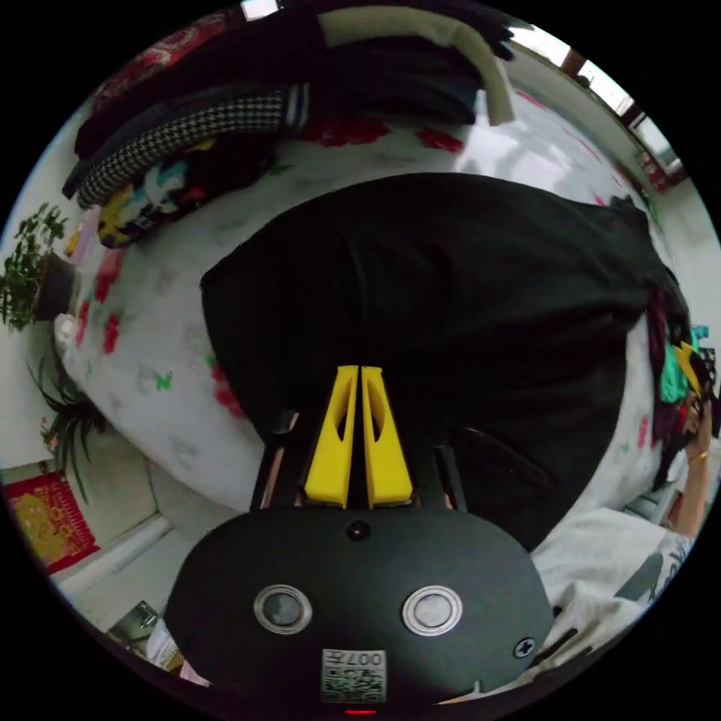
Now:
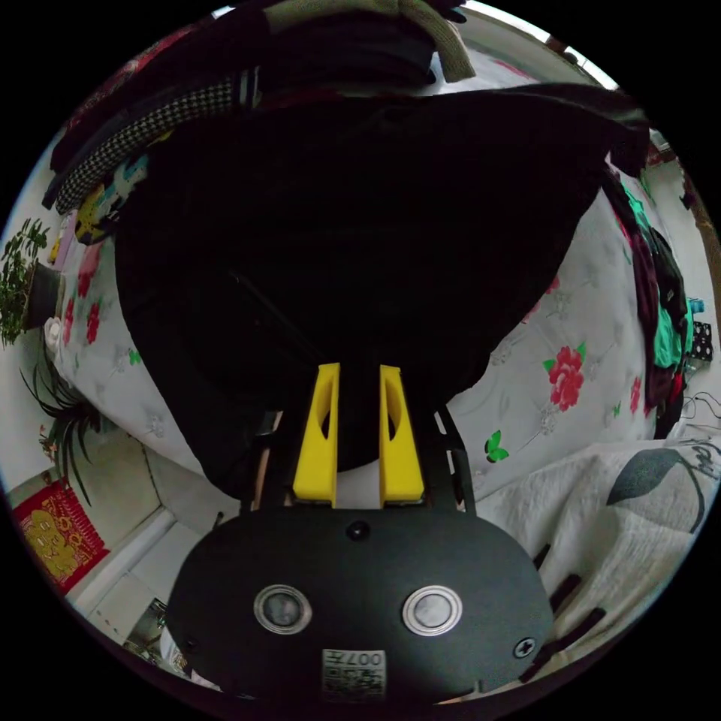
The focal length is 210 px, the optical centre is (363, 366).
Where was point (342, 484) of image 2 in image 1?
hidden
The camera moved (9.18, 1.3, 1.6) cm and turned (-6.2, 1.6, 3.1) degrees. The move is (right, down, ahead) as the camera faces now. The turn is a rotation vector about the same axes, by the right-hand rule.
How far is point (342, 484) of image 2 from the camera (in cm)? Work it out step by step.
Match in image 1: hidden, so can't triangulate
Estimated depth ≈ 23.3 cm
